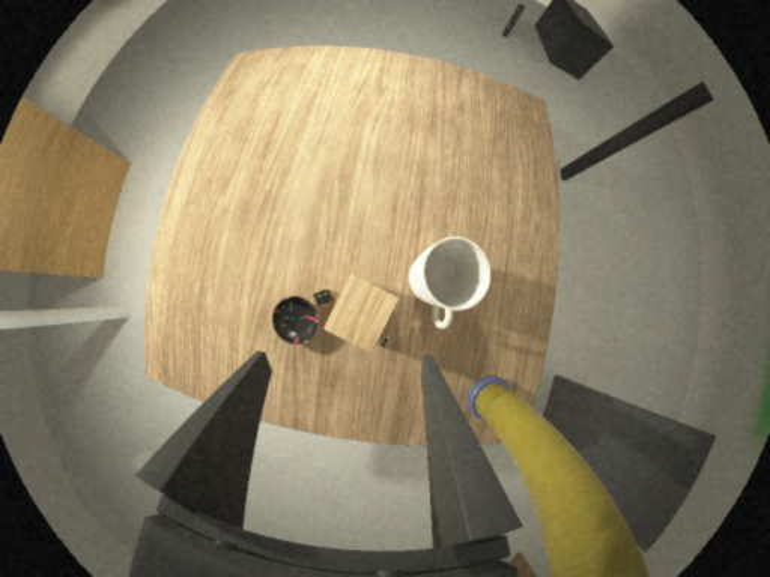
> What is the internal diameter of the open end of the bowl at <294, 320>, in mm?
77 mm.
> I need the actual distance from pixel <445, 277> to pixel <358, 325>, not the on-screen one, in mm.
185 mm.
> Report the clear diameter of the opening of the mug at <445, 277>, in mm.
91 mm.
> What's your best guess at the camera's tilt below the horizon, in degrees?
85 deg.
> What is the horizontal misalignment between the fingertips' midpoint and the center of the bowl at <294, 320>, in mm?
110 mm.
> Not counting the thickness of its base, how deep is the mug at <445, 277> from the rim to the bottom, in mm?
118 mm.
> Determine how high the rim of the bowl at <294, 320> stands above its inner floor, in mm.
21 mm.
